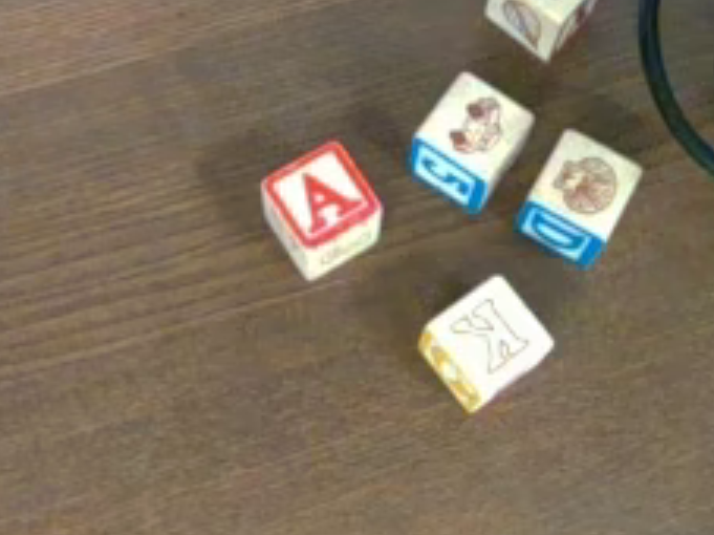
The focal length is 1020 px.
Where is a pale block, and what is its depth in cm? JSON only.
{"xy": [485, 344], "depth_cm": 33.0}
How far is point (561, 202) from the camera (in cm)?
34.6
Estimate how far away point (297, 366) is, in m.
0.35
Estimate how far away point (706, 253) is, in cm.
37.9
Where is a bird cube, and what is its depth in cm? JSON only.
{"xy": [470, 136], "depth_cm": 35.0}
